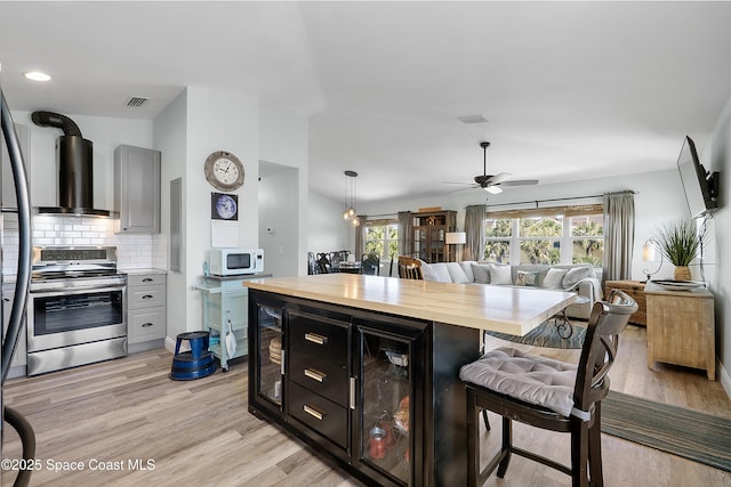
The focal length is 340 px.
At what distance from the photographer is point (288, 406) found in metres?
2.06

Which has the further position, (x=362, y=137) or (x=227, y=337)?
(x=362, y=137)

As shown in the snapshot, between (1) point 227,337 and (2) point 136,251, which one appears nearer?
(1) point 227,337

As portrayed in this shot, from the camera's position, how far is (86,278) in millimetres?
3258

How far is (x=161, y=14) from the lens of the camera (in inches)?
89.7

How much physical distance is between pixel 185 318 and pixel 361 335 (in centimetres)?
250

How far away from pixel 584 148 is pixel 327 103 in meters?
3.50

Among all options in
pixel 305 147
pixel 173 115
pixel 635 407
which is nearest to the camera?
pixel 635 407

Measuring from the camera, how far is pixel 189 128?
3.33 metres

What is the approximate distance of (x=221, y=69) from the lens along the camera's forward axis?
9.96ft

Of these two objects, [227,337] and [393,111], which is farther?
[393,111]

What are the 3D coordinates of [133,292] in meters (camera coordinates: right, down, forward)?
(-2.40, 0.51, 3.54)

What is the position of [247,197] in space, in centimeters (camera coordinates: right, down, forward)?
(-130, -50, 378)

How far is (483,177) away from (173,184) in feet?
12.8

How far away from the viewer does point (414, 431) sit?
143cm

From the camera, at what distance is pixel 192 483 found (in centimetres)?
171

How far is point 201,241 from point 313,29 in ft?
7.25

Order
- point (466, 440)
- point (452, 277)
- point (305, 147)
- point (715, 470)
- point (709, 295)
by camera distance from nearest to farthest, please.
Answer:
point (466, 440) → point (715, 470) → point (709, 295) → point (305, 147) → point (452, 277)

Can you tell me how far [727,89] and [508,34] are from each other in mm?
1873

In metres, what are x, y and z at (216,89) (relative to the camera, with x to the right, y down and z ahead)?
(-1.50, -1.56, 3.45)

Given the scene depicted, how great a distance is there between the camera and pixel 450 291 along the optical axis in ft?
6.38

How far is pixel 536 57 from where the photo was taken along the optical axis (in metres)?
2.62

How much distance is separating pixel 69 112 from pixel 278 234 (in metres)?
2.60
